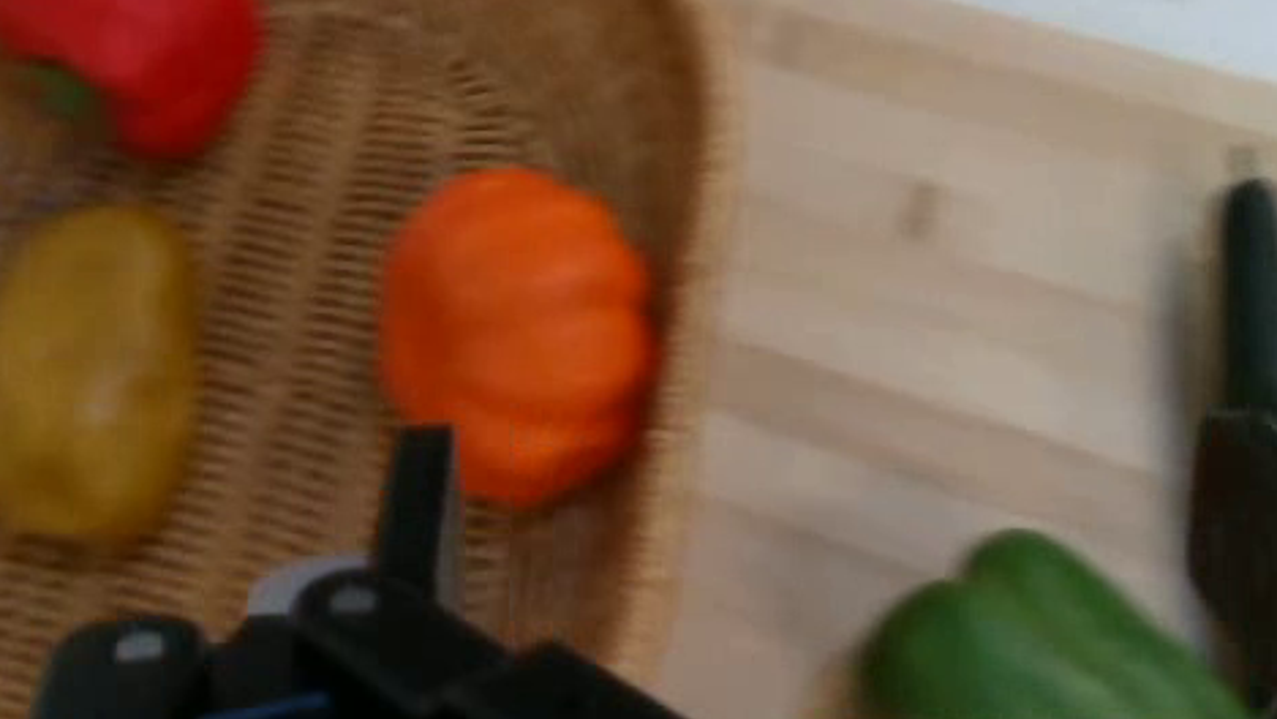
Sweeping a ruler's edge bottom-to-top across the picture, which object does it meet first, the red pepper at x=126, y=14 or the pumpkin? the pumpkin
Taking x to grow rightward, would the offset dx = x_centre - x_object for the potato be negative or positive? positive
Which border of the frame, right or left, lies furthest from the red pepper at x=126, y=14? right
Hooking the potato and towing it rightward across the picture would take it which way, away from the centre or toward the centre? toward the centre
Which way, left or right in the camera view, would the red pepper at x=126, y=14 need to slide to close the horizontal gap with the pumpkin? right
